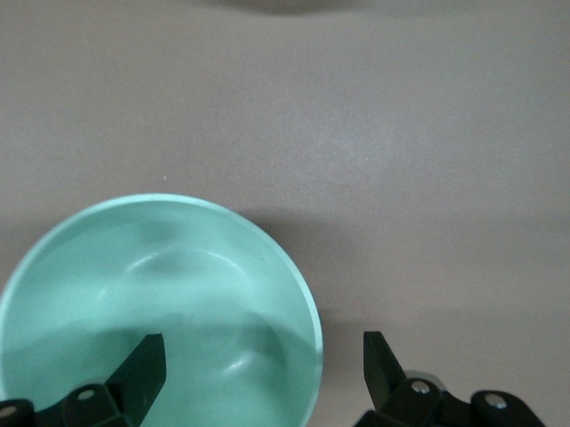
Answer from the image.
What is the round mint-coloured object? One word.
Bowl
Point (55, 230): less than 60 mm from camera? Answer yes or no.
No.
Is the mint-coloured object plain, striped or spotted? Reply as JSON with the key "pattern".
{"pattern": "plain"}
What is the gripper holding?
Nothing, its jaws are apart
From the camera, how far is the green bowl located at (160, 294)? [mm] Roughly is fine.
186
